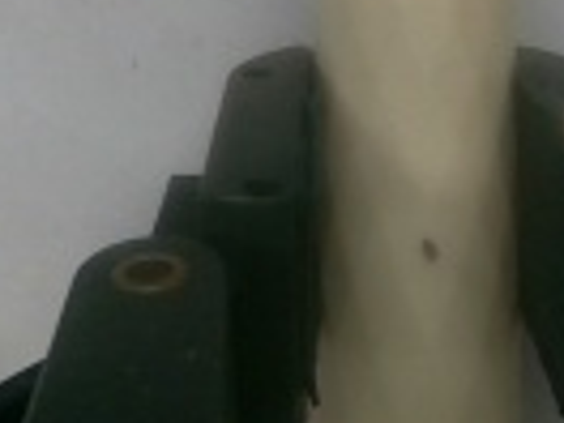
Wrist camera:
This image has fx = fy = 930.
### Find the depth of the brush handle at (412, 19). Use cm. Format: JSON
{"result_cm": 9}

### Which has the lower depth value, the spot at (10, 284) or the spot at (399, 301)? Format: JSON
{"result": "spot at (399, 301)"}

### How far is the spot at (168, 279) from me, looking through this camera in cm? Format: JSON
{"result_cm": 7}

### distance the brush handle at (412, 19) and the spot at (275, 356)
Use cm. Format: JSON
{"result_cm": 3}

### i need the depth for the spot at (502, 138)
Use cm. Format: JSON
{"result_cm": 9}

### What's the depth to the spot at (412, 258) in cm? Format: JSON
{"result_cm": 9}

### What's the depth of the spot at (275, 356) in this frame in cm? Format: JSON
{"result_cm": 8}

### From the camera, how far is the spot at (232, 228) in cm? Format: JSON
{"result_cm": 8}

